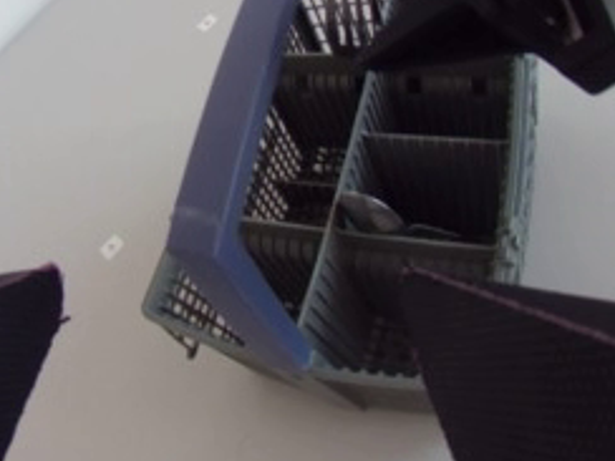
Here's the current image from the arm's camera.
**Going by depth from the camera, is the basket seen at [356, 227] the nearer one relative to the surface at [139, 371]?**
Yes

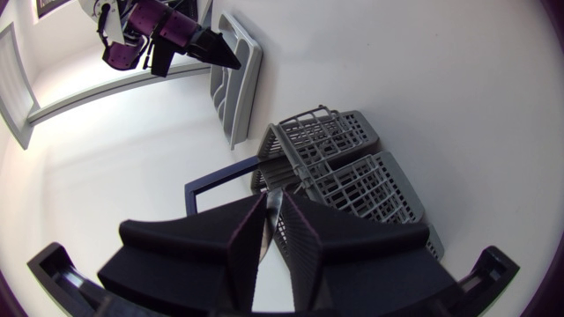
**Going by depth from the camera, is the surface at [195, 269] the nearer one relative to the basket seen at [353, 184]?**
Yes

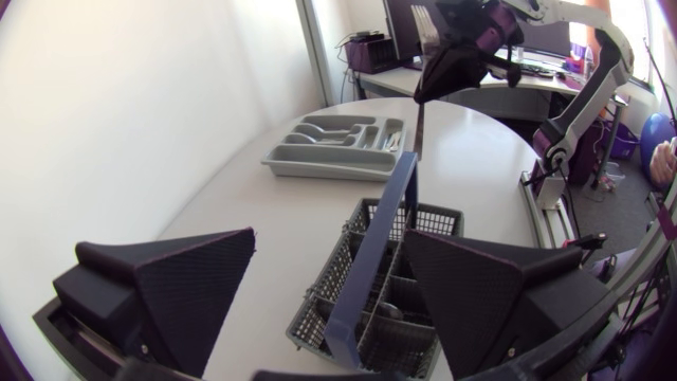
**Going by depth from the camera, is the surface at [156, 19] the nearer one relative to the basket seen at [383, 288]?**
No

